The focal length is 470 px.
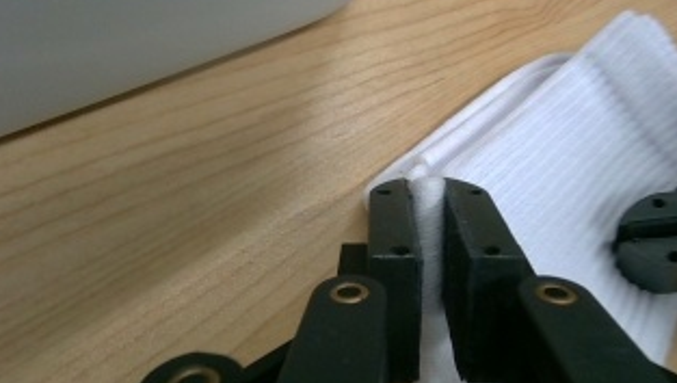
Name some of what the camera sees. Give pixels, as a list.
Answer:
- sock (589, 137)

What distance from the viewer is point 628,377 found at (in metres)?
0.05

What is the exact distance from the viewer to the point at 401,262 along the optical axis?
0.258 feet

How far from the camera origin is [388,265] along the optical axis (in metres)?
0.08

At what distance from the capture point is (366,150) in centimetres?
18.6
